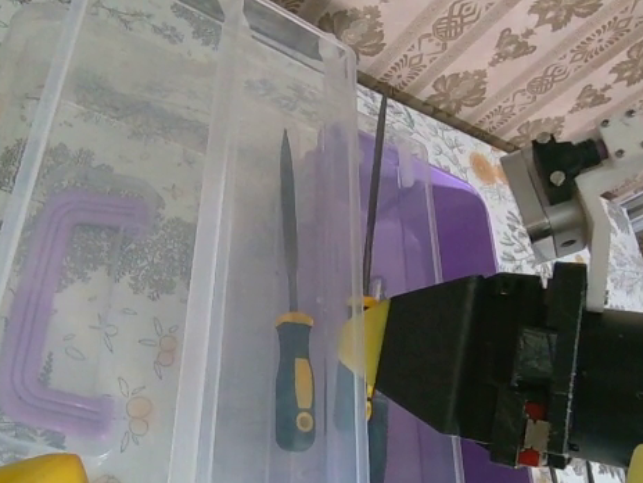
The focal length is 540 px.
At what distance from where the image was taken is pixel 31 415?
247 mm

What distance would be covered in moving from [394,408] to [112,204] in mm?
216

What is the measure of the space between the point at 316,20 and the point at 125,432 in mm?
364

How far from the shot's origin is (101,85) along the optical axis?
0.34 meters

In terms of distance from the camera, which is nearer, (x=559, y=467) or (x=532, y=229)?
(x=559, y=467)

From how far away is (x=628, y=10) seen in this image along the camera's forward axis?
1.607 ft

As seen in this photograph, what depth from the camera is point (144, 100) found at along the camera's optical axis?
1.179ft

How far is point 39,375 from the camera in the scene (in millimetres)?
256

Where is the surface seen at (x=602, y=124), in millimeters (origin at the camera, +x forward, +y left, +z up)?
(201, -106, 44)

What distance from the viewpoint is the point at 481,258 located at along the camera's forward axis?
0.40 metres

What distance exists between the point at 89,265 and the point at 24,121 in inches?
3.52

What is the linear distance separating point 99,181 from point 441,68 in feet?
1.17

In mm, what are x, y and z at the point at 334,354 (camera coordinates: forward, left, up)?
(221, -6, -47)

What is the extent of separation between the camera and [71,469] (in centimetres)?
8.9

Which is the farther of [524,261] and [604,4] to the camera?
[524,261]

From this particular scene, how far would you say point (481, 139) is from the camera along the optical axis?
0.64m

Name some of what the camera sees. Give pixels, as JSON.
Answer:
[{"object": "clear lid", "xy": [150, 222]}]

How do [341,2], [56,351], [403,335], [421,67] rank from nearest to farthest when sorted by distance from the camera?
[403,335] → [56,351] → [341,2] → [421,67]
